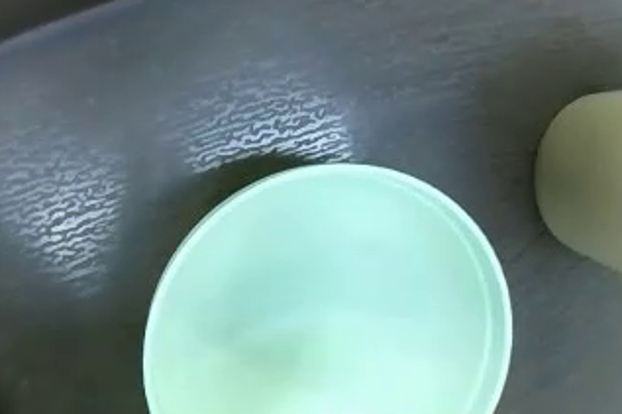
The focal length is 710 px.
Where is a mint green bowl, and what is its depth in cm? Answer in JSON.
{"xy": [326, 352], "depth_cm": 22.1}
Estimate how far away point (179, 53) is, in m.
0.223
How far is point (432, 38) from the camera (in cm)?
24.2
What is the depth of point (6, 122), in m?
0.215
